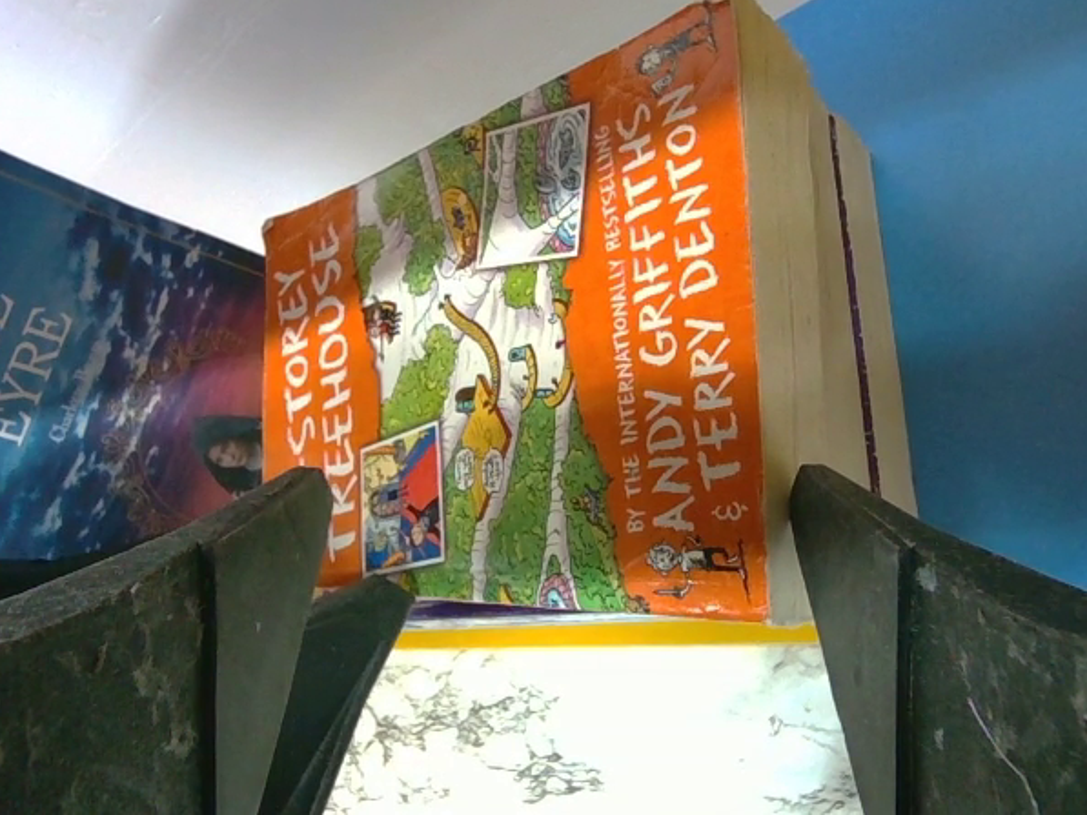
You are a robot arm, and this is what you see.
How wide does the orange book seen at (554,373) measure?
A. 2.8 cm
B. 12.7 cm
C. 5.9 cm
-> B. 12.7 cm
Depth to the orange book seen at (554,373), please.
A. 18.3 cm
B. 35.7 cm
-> A. 18.3 cm
